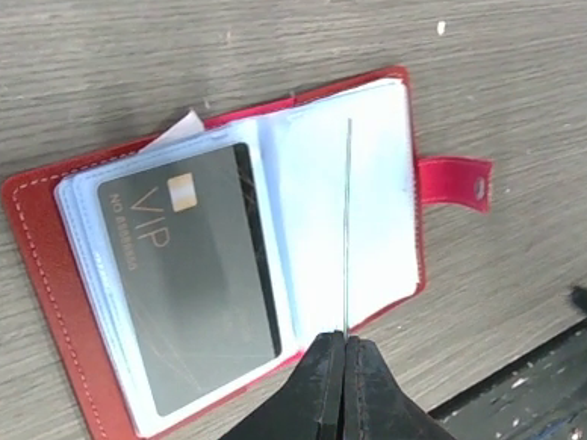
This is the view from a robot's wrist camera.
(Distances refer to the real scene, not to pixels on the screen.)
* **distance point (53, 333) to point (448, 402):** 22.0 cm.
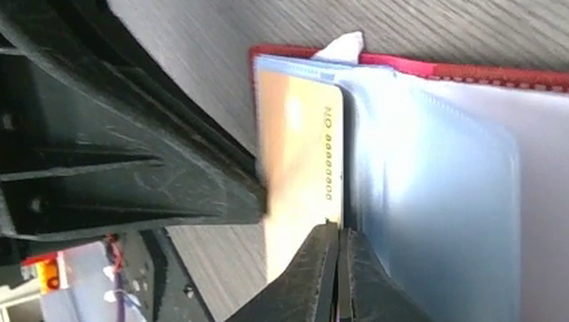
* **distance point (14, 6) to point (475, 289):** 13.6 cm.
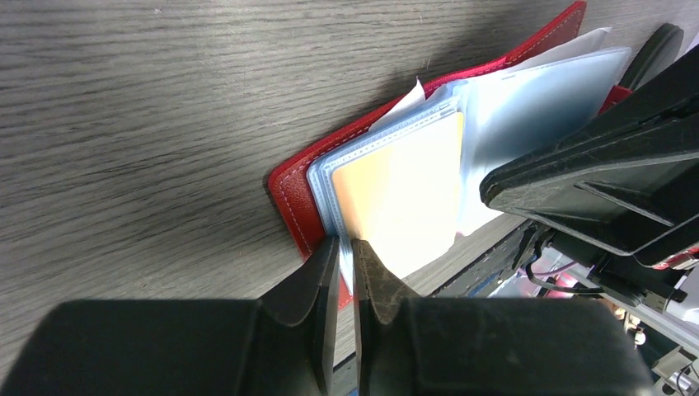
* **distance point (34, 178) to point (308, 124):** 6.9 cm.
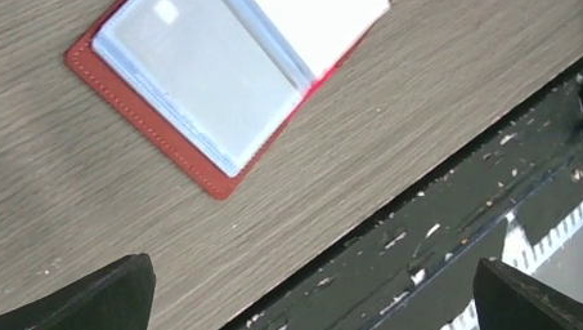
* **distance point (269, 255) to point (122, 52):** 13.7 cm.
